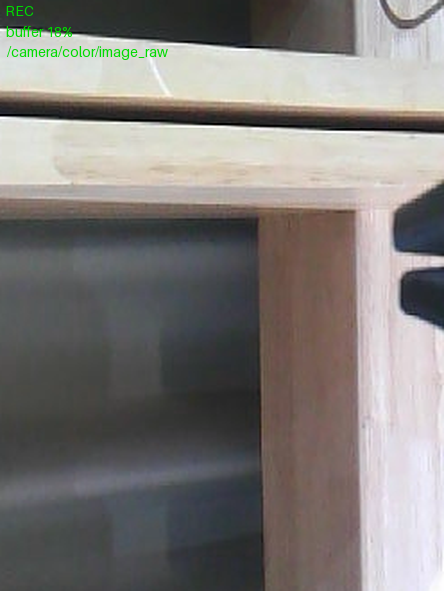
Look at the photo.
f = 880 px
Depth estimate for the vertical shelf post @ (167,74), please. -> 9.9 inches.
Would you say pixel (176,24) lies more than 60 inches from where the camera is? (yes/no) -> No.
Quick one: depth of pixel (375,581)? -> 18.3 inches.
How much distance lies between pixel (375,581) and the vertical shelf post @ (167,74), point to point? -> 12.3 inches.
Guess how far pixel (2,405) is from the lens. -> 24.0 inches.
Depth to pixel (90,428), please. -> 24.9 inches.
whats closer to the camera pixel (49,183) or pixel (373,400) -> Pixel (49,183).
